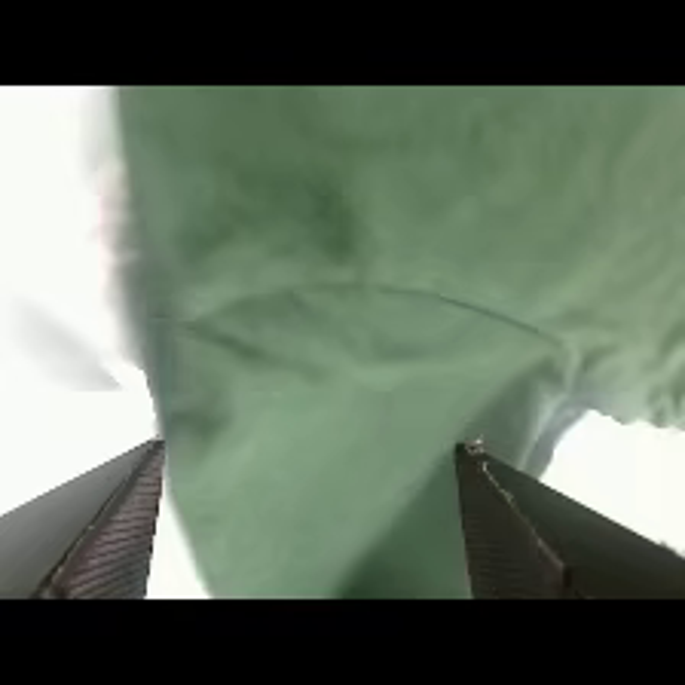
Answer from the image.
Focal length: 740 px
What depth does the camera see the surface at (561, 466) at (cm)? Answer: Roughly 32.1 cm from the viewpoint.
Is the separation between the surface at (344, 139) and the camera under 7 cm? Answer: no
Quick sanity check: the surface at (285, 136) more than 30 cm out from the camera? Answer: no
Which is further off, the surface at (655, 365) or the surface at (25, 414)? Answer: The surface at (655, 365) is the more distant one.
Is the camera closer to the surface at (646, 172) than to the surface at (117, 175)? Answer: no
